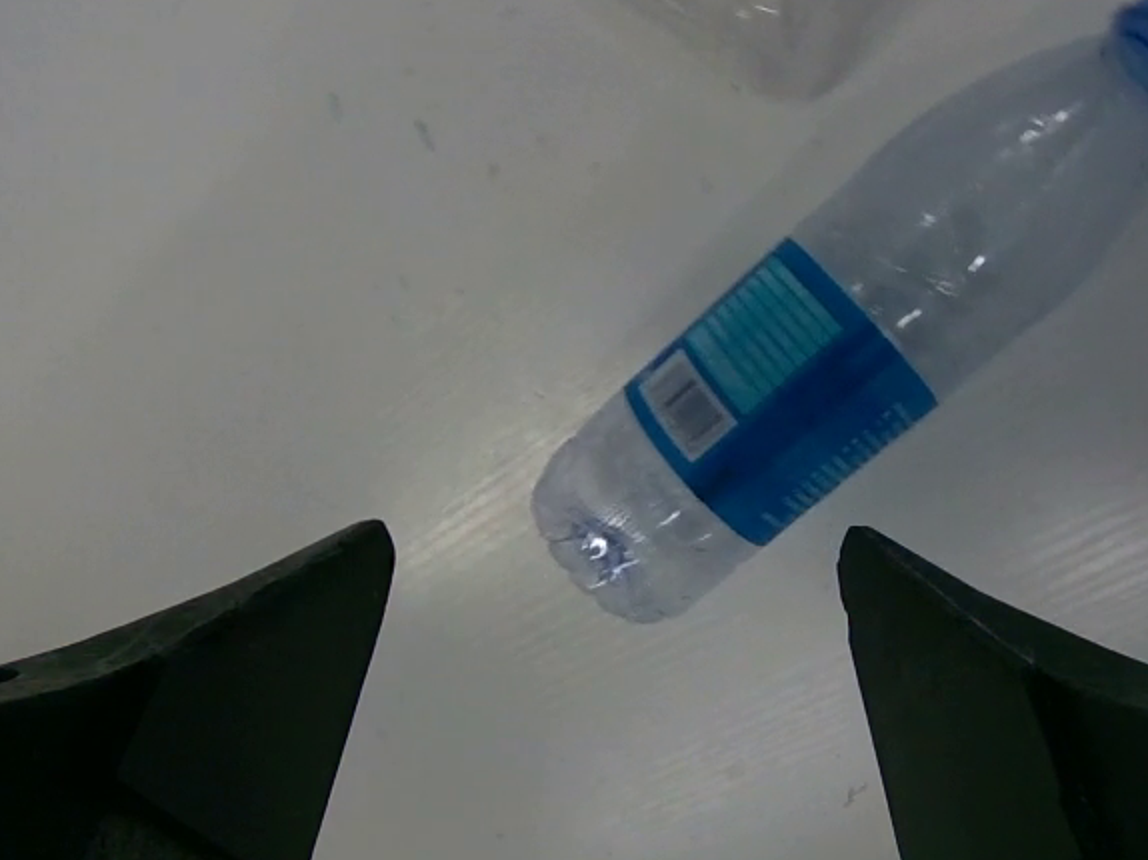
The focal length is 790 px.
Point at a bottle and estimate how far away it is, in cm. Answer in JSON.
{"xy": [987, 211], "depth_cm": 20.3}
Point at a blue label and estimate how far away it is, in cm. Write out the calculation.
Pixel: (787, 389)
Edges: (684, 480), (867, 317)
Span in pixels = √((867 - 684)² + (480 - 317)²) = 245 px
Real span ≈ 6.1 cm
Distance = focal length · real span / span in pixels = 790 · 6.1 / 245 = 19.7 cm
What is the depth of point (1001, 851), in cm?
8.2
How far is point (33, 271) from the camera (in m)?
0.312
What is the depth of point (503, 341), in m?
0.275
